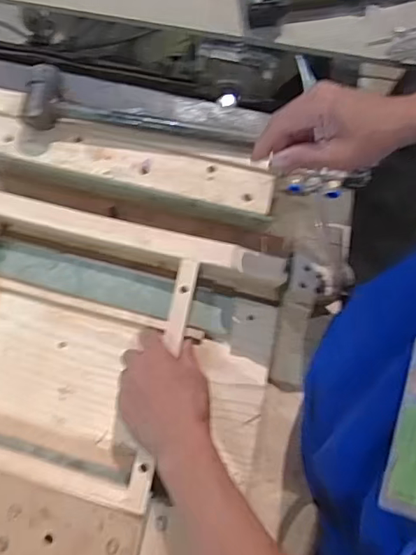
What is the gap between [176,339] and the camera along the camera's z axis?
1.903ft

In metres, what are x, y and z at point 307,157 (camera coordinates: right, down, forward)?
(0.091, -0.119, 0.486)

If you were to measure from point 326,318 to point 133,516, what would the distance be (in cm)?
32.2

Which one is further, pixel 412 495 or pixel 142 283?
pixel 142 283

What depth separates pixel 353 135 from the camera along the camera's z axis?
0.466 meters

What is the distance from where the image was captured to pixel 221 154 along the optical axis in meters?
0.643

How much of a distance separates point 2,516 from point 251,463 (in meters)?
0.272

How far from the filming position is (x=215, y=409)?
0.627 m

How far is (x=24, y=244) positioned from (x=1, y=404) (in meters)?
0.198

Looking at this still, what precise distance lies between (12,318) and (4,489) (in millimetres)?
194

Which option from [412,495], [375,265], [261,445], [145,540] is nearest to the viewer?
[412,495]

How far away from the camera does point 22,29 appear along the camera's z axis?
0.855 metres

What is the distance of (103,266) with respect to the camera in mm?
649

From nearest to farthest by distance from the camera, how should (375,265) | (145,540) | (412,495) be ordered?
(412,495) → (145,540) → (375,265)

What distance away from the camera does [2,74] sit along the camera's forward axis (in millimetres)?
657

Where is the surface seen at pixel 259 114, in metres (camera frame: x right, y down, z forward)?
(0.064, -0.221, 0.657)

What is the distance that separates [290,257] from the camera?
648mm

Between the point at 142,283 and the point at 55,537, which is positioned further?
the point at 142,283

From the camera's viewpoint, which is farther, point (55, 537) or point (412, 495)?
point (55, 537)

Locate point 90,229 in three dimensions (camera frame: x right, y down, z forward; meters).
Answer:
(-0.150, -0.063, 0.613)

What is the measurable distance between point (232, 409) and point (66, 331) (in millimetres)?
221

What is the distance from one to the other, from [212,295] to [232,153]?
0.183 m

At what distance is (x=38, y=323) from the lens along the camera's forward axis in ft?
2.077
